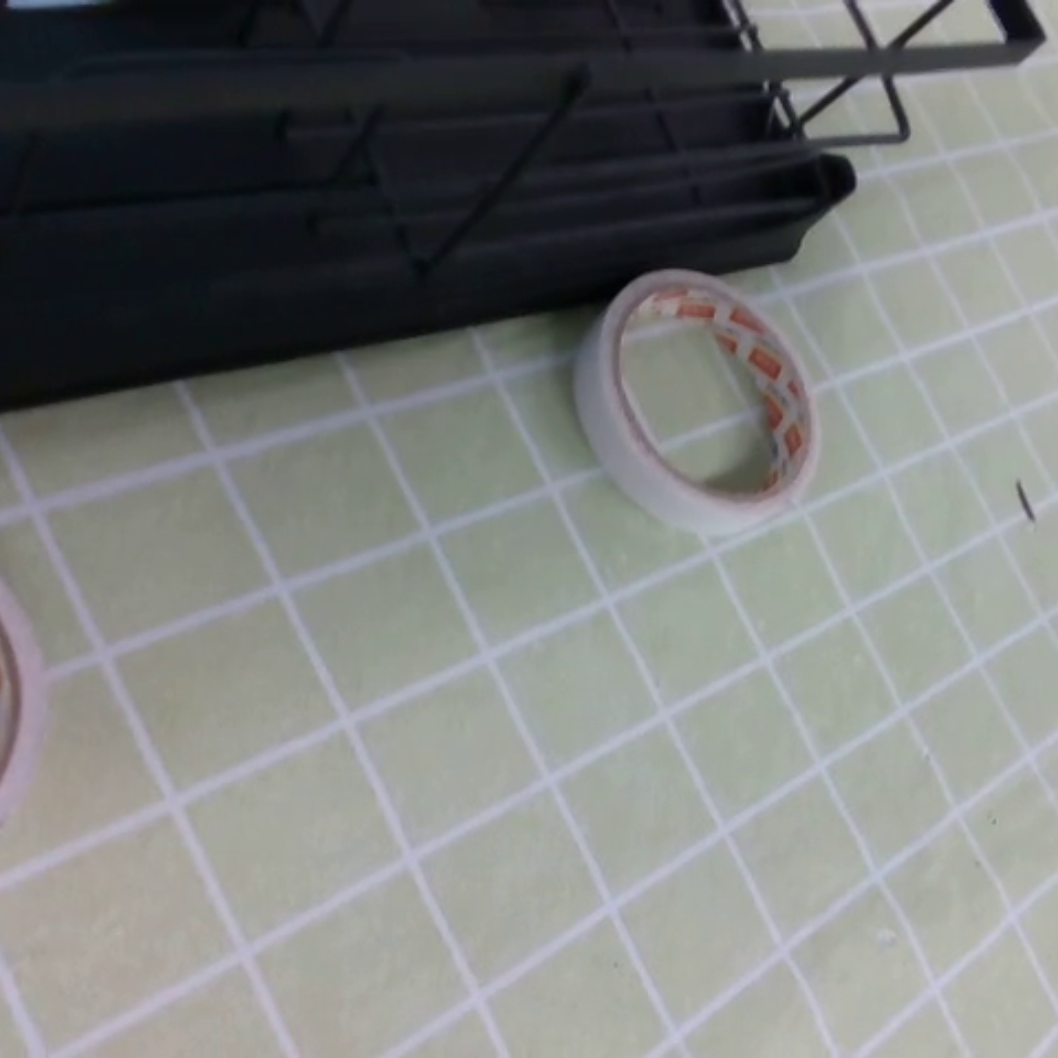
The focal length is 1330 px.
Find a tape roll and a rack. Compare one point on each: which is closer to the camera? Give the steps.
Tape roll: pixel (662, 296), depth ≈ 46.3 cm
Rack: pixel (225, 186), depth ≈ 37.2 cm
Compare the depths: 37.2 < 46.3
Closer to the camera: rack
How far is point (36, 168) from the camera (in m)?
0.344
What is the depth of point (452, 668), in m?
0.380
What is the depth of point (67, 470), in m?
0.339
